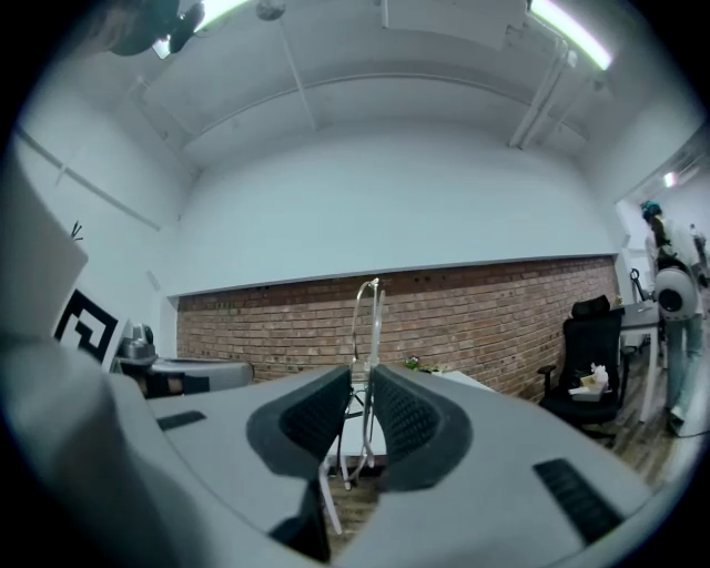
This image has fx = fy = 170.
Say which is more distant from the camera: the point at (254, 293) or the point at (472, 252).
point at (254, 293)

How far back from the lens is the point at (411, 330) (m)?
1.009

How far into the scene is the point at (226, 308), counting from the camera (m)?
1.162

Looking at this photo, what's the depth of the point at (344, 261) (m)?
1.002

